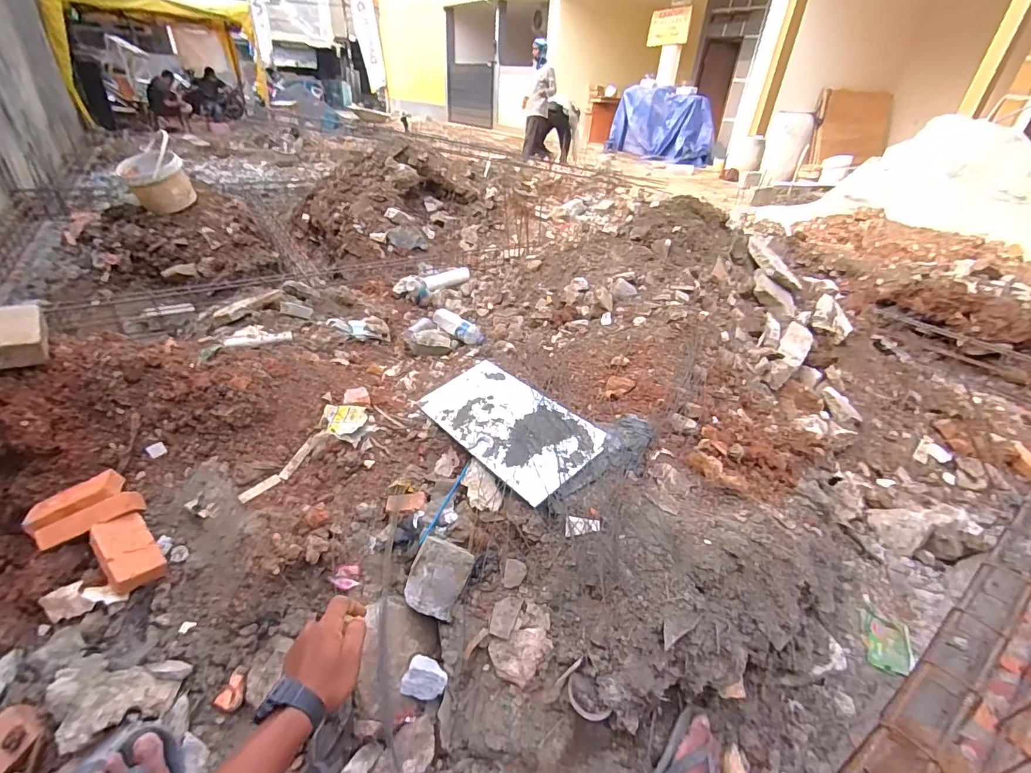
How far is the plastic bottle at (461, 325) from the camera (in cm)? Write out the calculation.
Edges: (433, 314), (483, 342)
Real size ≈ 20.3 cm
Size in pixels = sqrt((483 - 433)^2 + (342 - 314)^2) = 57 px
Focal length ≈ 460 px
Depth = focal length * real size / size in pixels = 460 * 20.3 / 57 = 163.8 cm
